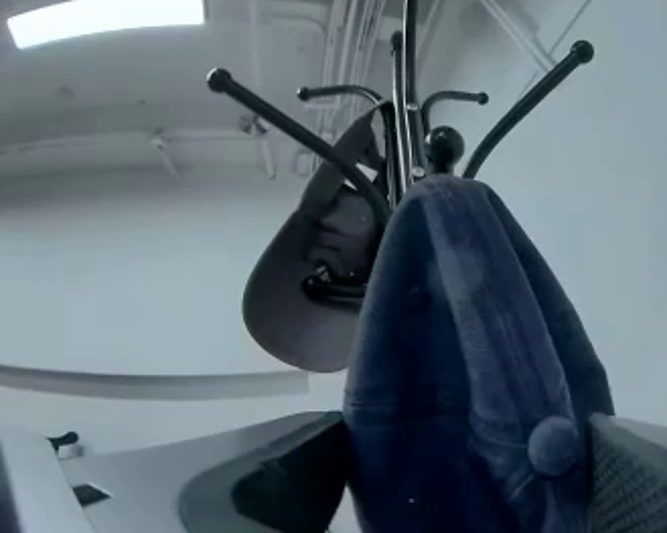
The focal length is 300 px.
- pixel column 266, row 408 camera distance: 225 centimetres.
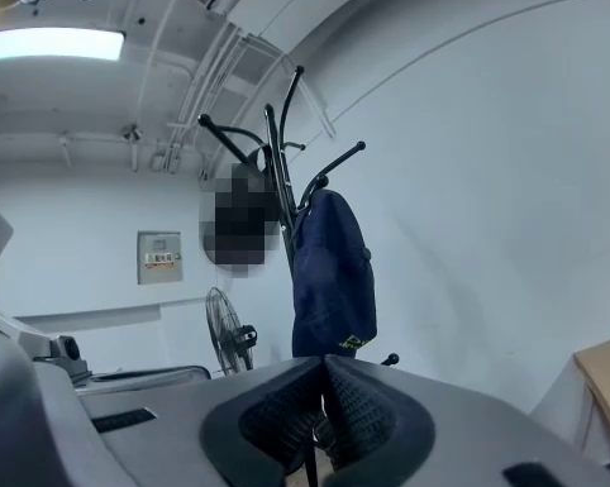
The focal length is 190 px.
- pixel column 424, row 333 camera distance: 65 centimetres.
